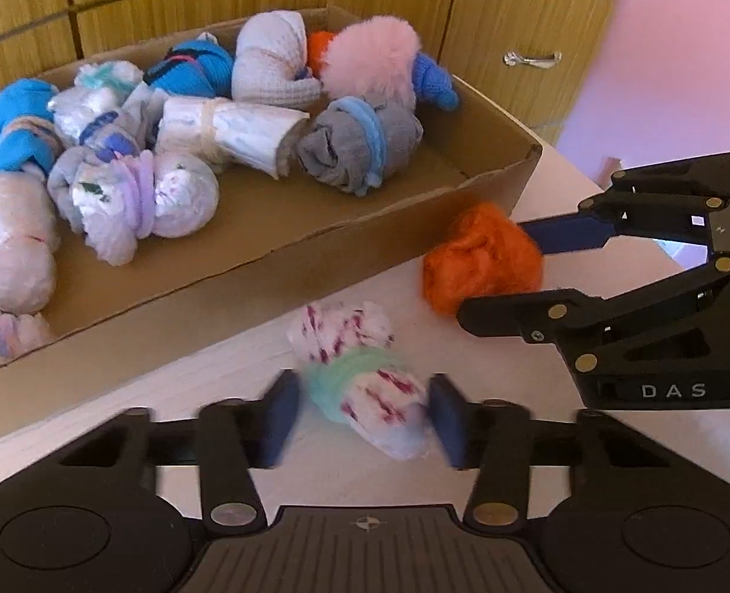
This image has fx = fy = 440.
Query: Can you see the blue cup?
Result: no
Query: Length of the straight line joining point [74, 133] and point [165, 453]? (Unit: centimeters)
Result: About 21.1 centimetres apart.
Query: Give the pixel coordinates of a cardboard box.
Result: [261, 265]
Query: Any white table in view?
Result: yes
